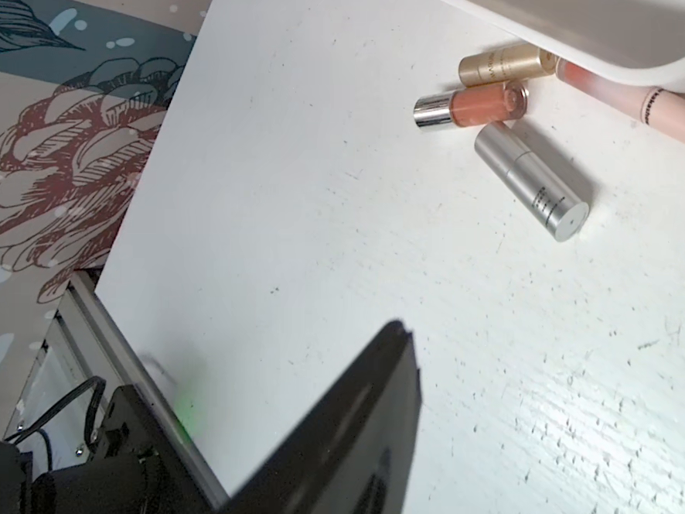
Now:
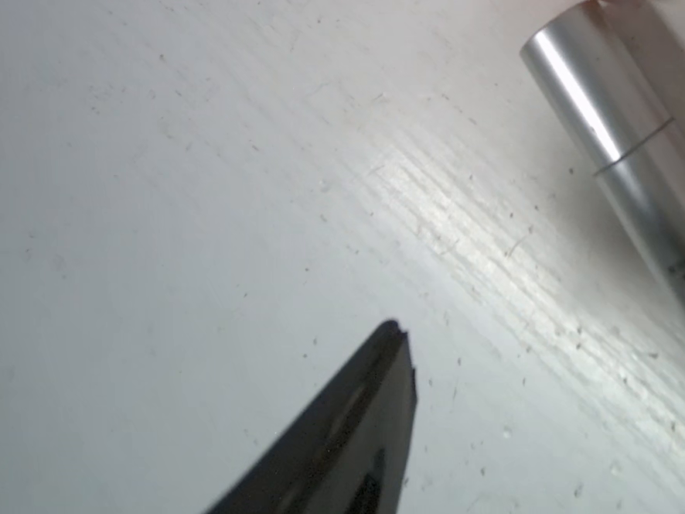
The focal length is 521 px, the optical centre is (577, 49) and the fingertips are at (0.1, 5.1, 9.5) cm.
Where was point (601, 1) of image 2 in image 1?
[504, 121]
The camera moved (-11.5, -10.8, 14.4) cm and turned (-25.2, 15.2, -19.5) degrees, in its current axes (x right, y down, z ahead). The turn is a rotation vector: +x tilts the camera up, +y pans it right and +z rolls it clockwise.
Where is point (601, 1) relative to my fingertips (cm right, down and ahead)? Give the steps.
In image 1: (504, 121)
Lens distortion: small
Corrected for the turn = (504, 121) rotated by (25.2, -15.2, 19.5) degrees = (366, -174)
Disparity in x = 366 − 601 = -235 px
Pixels from centre = 366 − 577 = -211 px
Depth = (focal length × move right − pixels from centre × move ahead) / disparity = (521 × (-11.5) − (-211) × 14.4) / (-235) = (-5991.5 − (-3038.4)) / (-235) = -2953.1 / (-235) = 12.6 cm
Right of the camera = (x − centre x) × depth / focal length = (601 − 577) × 12.6 / 521 = 0.6 cm
Down from the camera = (y − centre y) × depth / focal length = (1 − 49) × 12.6 / 521 = -1.2 cm
Offset = (right, down, depth) − fingertips = (0.6, -1.2, 12.6) − (0.1, 5.1, 9.5) = (0.5, -6.3, 3.1) cm
Between the fingers? no
